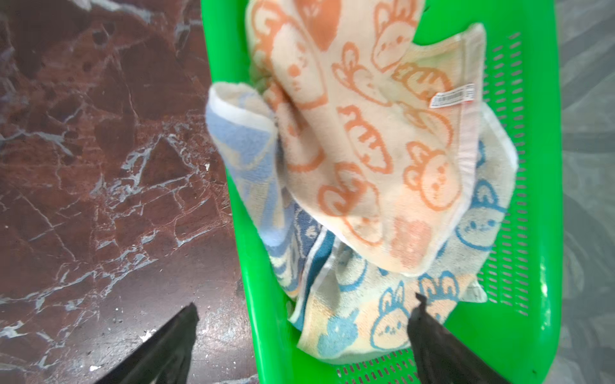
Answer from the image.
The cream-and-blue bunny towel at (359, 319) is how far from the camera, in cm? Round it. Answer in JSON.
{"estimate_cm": 20}

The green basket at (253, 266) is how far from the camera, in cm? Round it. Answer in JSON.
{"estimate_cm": 13}

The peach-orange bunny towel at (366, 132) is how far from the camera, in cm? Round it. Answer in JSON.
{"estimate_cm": 17}

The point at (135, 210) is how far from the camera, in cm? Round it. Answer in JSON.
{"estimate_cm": 20}

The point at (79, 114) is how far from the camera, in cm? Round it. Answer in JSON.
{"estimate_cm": 19}

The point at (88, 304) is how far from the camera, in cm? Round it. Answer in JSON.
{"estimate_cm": 20}

